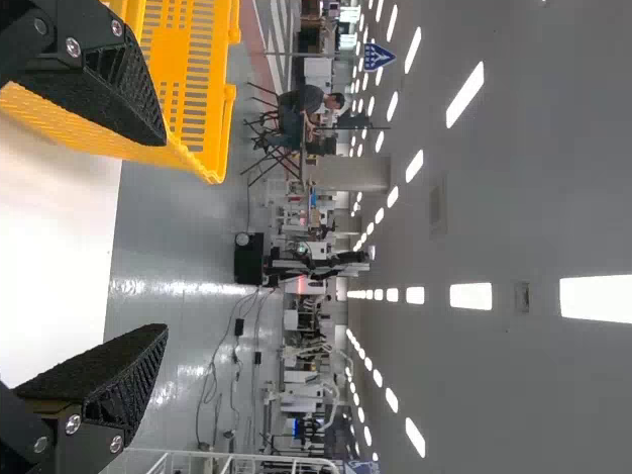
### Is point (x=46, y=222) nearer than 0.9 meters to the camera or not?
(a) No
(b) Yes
(b)

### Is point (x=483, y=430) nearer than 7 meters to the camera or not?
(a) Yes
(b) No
(a)

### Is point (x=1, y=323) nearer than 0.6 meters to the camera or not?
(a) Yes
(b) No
(a)

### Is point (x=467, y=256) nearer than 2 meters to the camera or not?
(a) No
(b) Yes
(a)

